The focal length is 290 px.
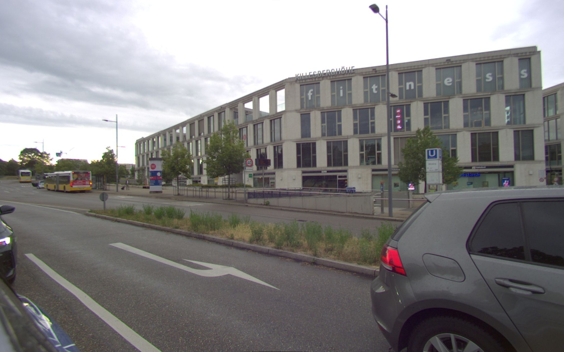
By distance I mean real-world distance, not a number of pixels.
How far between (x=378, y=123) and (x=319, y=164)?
891 cm

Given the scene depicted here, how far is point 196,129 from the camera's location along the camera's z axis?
2456 inches

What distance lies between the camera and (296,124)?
4041 centimetres

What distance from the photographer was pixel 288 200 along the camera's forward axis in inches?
734

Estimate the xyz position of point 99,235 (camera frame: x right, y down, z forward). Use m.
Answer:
(-4.98, 1.63, 8.18)

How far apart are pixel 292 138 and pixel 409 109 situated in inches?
598

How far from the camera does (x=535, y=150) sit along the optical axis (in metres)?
32.4

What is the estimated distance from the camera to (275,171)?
4260 cm

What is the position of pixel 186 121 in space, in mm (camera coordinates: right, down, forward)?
(-20640, -11851, 66486)

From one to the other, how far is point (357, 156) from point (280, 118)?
476 inches

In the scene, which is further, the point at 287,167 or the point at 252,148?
the point at 252,148

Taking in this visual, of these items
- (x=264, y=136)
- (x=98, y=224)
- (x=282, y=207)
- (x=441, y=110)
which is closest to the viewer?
(x=98, y=224)

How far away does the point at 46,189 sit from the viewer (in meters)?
50.3

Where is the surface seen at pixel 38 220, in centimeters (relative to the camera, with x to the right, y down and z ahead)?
(-919, 172, 1129)

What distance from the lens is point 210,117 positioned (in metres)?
58.2

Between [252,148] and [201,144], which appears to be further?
[201,144]

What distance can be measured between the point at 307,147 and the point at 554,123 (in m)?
44.3

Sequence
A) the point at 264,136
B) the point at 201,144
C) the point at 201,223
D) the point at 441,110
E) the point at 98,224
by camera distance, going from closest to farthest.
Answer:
the point at 201,223 → the point at 98,224 → the point at 441,110 → the point at 264,136 → the point at 201,144

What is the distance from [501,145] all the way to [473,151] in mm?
2633

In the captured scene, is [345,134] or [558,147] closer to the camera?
[345,134]

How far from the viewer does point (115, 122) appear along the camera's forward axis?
130ft

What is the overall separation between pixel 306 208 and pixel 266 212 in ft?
8.38

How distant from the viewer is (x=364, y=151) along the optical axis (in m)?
37.9
